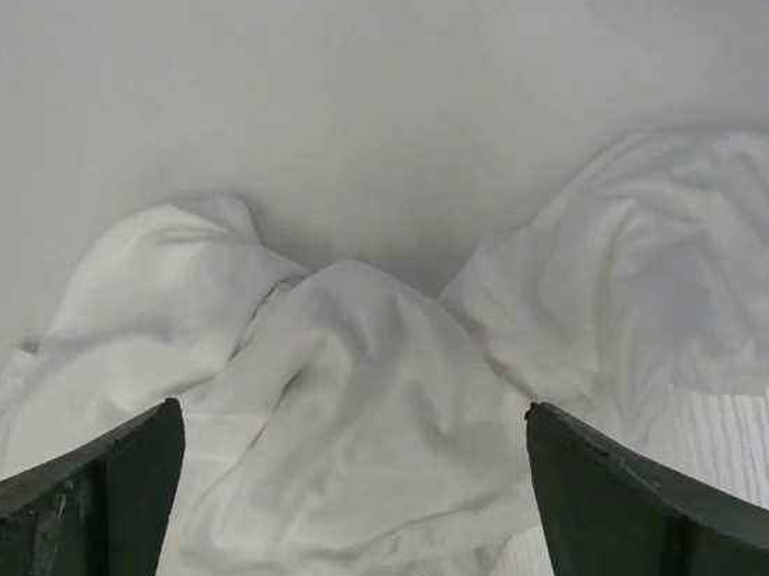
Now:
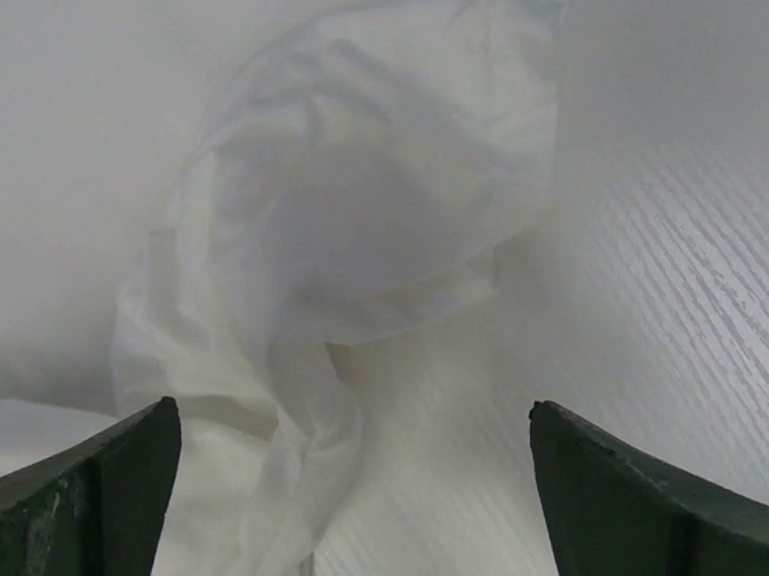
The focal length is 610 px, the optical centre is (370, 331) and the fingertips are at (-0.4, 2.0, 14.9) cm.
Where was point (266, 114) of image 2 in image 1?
[678, 188]
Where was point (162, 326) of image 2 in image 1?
[526, 308]
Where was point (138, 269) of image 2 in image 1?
[508, 250]
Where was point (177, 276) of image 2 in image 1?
[542, 276]
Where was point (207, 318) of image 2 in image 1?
[572, 321]
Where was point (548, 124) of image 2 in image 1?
out of view
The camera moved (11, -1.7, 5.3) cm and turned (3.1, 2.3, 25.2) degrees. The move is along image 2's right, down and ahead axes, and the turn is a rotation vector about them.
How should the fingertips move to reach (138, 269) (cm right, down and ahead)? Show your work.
In image 1: (508, 250)
Lens distortion: small
Corrected for the turn = (508, 250) rotated by (-3.1, -2.3, -25.2) degrees = (443, 238)
Parallax in x = 443 - 138 = 305 px
Pixels from centre = 443 - 370 = 73 px
Depth = (focal length * move right - pixels from centre * move ahead) / parallax = (610 * 11 - 73 * 5.3) / 305 = (6710 - 386.9) / 305 = 6323.1 / 305 = 20.7 cm
Right of the camera = (x - centre x) * depth / focal length = (138 - 370) * 20.7 / 610 = -7.9 cm
Down from the camera = (y - centre y) * depth / focal length = (269 - 331) * 20.7 / 610 = -2.1 cm
Offset = (right, down, depth) - fingertips = (-7.9, -2.1, 20.7) - (-0.4, 2.0, 14.9) = (-7.5, -4.1, 5.8) cm
Is that point where the fingertips would close? no
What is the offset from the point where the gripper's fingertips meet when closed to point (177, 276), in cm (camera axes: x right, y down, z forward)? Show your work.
In image 1: (542, 276)
Lens distortion: small
Corrected for the turn = (542, 276) rotated by (-3.1, -2.3, -25.2) degrees = (484, 247)
Parallax in x = 484 - 177 = 307 px
Pixels from centre = 484 - 370 = 114 px
Depth = (focal length * move right - pixels from centre * move ahead) / parallax = (610 * 11 - 114 * 5.3) / 307 = (6710 - 604.2) / 307 = 6105.8 / 307 = 19.9 cm
Right of the camera = (x - centre x) * depth / focal length = (177 - 370) * 19.9 / 610 = -6.3 cm
Down from the camera = (y - centre y) * depth / focal length = (276 - 331) * 19.9 / 610 = -1.8 cm
Offset = (right, down, depth) - fingertips = (-6.3, -1.8, 19.9) - (-0.4, 2.0, 14.9) = (-5.9, -3.8, 5.0) cm
Is that point where the fingertips would close? no
